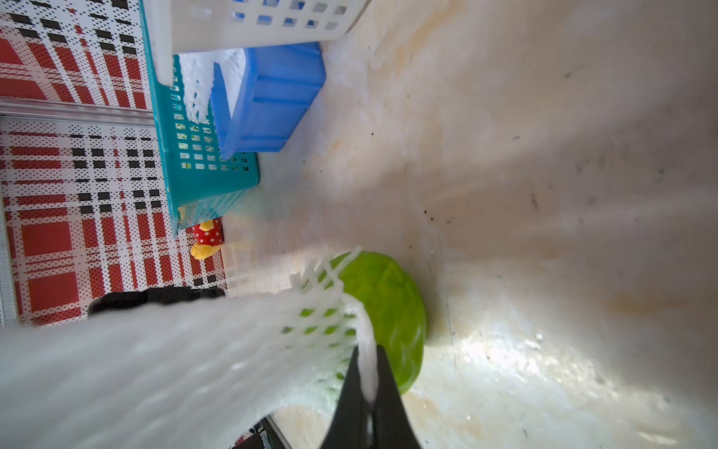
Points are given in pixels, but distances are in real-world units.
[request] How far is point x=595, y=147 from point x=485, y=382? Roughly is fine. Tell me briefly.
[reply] approx 11 centimeters
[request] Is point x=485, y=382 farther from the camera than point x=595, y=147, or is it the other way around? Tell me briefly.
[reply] The more distant is point x=485, y=382.
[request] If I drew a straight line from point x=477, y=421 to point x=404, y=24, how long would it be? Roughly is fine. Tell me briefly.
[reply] Straight line: 20 centimeters.
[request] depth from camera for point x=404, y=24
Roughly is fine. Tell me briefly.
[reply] About 13 centimeters.
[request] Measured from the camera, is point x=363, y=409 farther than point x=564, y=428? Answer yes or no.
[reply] no
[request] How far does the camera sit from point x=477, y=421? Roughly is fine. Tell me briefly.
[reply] Roughly 13 centimeters.
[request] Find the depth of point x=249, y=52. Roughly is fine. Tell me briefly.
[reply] Roughly 16 centimeters from the viewpoint.
